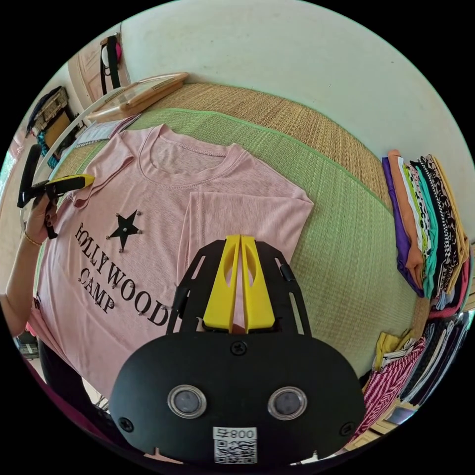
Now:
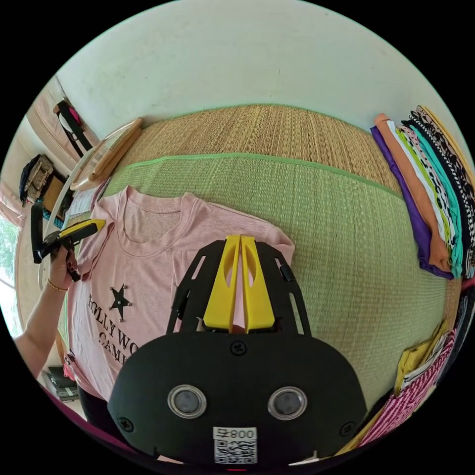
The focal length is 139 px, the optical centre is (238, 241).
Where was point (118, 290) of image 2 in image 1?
[126, 217]
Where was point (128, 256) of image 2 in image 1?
[151, 183]
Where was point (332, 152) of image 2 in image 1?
[350, 162]
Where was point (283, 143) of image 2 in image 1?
[317, 141]
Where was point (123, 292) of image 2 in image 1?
[134, 219]
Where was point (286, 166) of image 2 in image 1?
[317, 157]
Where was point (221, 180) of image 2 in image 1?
[266, 147]
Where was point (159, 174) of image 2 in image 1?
[203, 123]
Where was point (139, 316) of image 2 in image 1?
[148, 246]
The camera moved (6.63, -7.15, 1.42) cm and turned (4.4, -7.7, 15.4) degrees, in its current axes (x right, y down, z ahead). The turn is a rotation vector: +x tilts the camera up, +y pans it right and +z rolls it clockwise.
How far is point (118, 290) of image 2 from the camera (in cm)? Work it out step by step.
Match in image 1: (126, 217)
Lens distortion: too large to triangulate
Estimated depth ≈ 19.4 cm
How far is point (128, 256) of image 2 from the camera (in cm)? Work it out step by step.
Match in image 1: (151, 183)
Lens distortion: too large to triangulate
Estimated depth ≈ 21.0 cm
